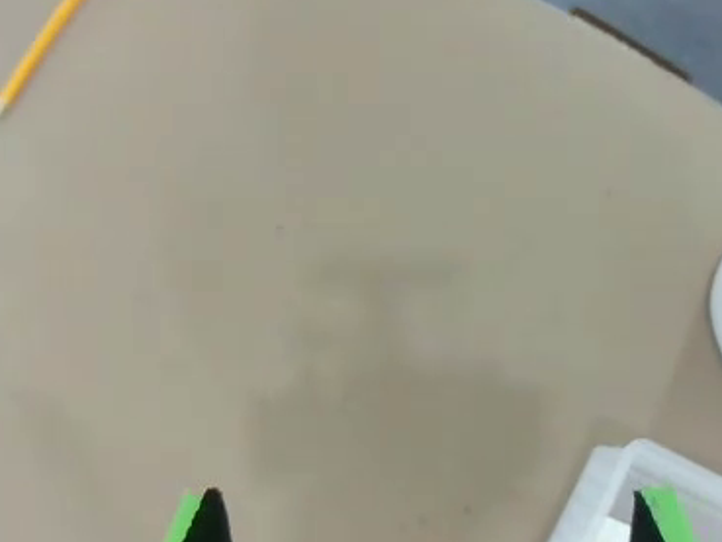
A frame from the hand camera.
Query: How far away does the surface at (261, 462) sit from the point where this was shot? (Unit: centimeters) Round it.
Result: 39
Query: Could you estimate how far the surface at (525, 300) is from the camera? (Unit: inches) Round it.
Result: 16
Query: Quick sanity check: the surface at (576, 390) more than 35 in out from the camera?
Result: no
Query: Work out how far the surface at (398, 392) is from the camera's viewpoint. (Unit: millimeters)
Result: 396
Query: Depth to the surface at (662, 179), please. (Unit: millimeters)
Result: 411
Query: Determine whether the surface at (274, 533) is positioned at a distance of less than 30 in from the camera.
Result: yes
